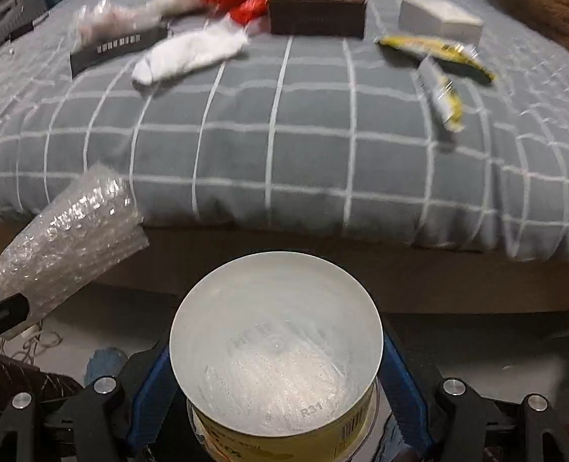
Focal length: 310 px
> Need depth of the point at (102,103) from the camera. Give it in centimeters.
20.5 centimeters
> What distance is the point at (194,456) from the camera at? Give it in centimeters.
33.9 centimeters
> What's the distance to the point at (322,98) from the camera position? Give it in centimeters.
18.9 centimeters
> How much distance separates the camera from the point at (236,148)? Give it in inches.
7.4 inches
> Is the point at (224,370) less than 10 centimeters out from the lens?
yes
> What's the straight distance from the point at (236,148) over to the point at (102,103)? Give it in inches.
5.1 inches
